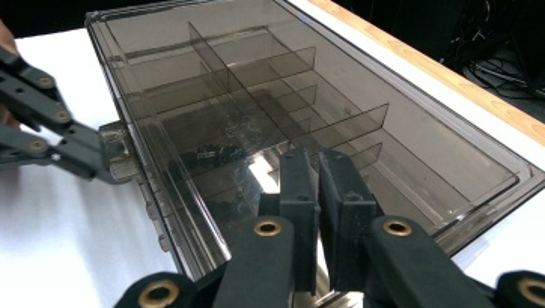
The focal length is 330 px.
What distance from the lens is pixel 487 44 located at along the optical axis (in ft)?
5.452

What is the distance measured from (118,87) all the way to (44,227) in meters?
0.122

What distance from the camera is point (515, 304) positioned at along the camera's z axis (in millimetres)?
50

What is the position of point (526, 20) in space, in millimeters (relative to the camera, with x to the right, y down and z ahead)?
(1214, -642, 1511)

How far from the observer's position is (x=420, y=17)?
4.832 ft

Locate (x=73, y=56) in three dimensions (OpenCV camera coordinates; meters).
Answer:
(-0.222, -0.109, 0.370)

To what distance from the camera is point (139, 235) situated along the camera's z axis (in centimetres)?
21.7

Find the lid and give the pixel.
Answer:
[304,86]

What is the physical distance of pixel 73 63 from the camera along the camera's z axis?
0.358 meters

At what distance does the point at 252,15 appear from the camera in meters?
0.264

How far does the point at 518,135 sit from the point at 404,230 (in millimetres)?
300

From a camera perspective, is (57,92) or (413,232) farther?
(57,92)

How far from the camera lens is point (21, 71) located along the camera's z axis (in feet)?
0.591

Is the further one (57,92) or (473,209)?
(57,92)

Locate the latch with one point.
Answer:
(119, 147)

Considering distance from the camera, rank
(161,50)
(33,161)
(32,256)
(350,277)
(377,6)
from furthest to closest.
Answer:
(377,6) → (161,50) → (32,256) → (33,161) → (350,277)

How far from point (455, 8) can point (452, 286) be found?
64.23 inches

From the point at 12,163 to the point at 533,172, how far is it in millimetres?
234

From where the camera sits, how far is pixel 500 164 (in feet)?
0.409
